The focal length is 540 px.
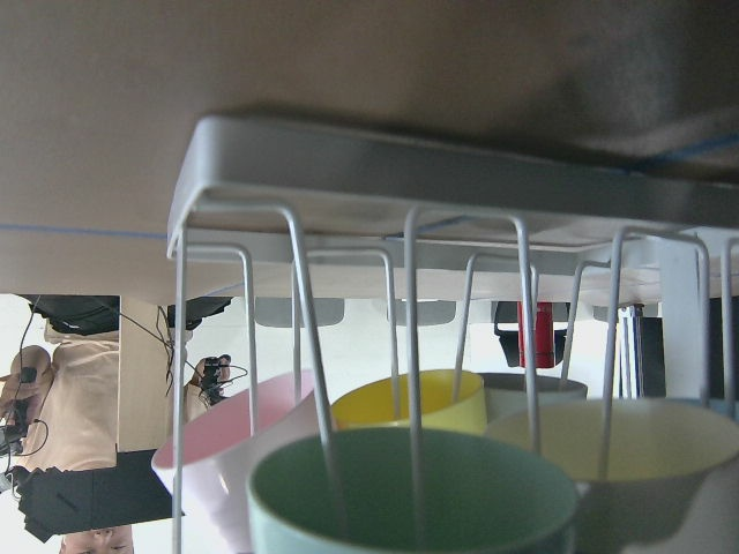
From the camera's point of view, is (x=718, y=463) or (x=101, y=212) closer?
(x=718, y=463)

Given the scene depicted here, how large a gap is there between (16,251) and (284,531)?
0.250 m

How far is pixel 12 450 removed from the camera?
1.194 m

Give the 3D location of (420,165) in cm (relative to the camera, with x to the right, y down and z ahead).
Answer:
(1.2, -2.8, 12.9)

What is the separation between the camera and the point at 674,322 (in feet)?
0.832

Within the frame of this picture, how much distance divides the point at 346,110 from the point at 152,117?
1.62 inches

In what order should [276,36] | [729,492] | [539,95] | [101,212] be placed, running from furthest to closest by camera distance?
[101,212]
[729,492]
[539,95]
[276,36]

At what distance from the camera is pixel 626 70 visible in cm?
9.7

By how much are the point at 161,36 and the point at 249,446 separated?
14.9 centimetres

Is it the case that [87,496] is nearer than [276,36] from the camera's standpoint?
No

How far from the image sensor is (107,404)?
156.6 centimetres

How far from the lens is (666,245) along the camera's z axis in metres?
0.260

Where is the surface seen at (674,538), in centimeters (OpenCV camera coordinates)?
(7.5, 6.4, 13.1)

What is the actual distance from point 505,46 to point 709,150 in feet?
0.278

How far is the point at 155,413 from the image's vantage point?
1.202 metres

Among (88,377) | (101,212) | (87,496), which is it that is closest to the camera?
(101,212)

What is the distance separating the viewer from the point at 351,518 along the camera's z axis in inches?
6.22

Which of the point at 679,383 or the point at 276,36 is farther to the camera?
the point at 679,383

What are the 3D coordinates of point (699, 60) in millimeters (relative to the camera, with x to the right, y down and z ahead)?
(58, -38, 93)

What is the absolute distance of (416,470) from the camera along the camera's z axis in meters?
0.156

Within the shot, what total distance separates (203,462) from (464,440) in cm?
9.5

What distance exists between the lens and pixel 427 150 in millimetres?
130

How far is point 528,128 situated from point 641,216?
0.058 metres
